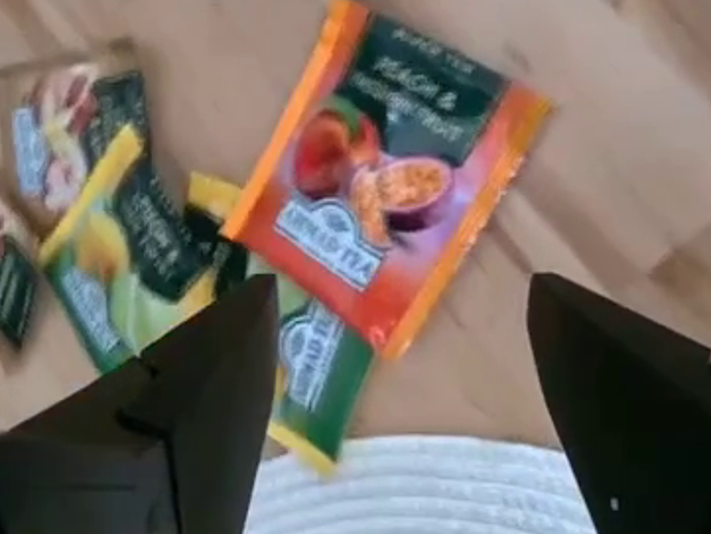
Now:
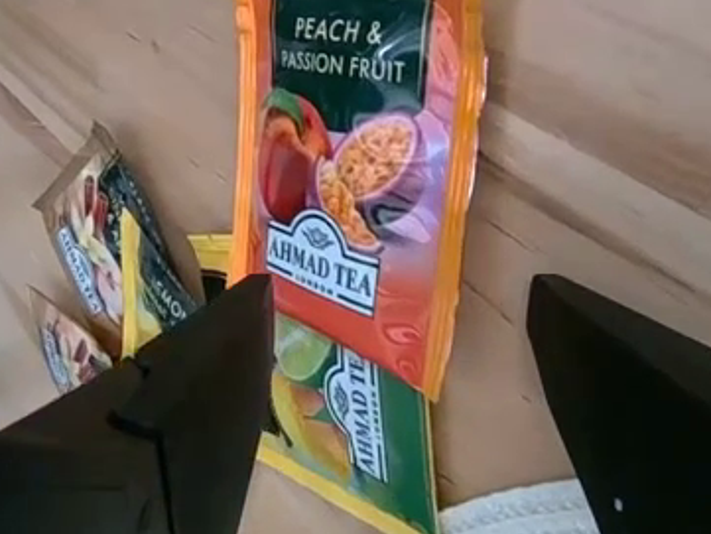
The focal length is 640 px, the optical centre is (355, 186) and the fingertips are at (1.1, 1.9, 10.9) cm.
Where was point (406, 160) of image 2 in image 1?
[435, 196]
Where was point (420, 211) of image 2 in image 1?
[432, 234]
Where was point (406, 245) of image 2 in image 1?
[412, 252]
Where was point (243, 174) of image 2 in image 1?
[276, 144]
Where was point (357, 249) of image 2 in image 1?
[369, 242]
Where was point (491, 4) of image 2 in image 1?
[539, 123]
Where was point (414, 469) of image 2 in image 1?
[340, 407]
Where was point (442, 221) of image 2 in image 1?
[447, 246]
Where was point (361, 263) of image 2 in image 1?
[368, 252]
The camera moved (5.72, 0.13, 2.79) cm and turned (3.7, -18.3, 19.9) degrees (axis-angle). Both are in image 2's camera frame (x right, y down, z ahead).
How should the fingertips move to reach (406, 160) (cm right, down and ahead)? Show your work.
Same point in image 1: (435, 196)
Lens distortion: small
Corrected for the turn = (435, 196) rotated by (-3.7, 18.3, -19.9) degrees = (661, 171)
Parallax in x = 661 - 406 = 255 px
Pixels from centre = 661 - 355 = 306 px
Depth = (focal length * move right - pixels from centre * move ahead) / parallax = (640 * 5.72 - 306 * 2.79) / 255 = (3660.8 - 853.74) / 255 = 2807.06 / 255 = 11.0 cm
Right of the camera = (x - centre x) * depth / focal length = (406 - 355) * 11.0 / 640 = 0.9 cm
Down from the camera = (y - centre y) * depth / focal length = (160 - 186) * 11.0 / 640 = -0.4 cm
From the fingertips = (right, down, depth) - fingertips = (0.9, -0.4, 11.0) - (1.1, 1.9, 10.9) = (-0.2, -2.3, 0.1) cm
Would closing now pinch that exact spot? no
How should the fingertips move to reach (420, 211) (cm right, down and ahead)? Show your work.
Same point in image 1: (432, 234)
Lens distortion: small
Corrected for the turn = (432, 234) rotated by (-3.7, 18.3, -19.9) degrees = (674, 212)
Parallax in x = 674 - 420 = 254 px
Pixels from centre = 674 - 355 = 319 px
Depth = (focal length * move right - pixels from centre * move ahead) / parallax = (640 * 5.72 - 319 * 2.79) / 254 = (3660.8 - 890.01) / 254 = 2770.79 / 254 = 10.9 cm
Right of the camera = (x - centre x) * depth / focal length = (420 - 355) * 10.9 / 640 = 1.1 cm
Down from the camera = (y - centre y) * depth / focal length = (211 - 186) * 10.9 / 640 = 0.4 cm
From the fingertips = (right, down, depth) - fingertips = (1.1, 0.4, 10.9) - (1.1, 1.9, 10.9) = (0.0, -1.5, 0.0) cm
Would closing now pinch that exact spot? maybe
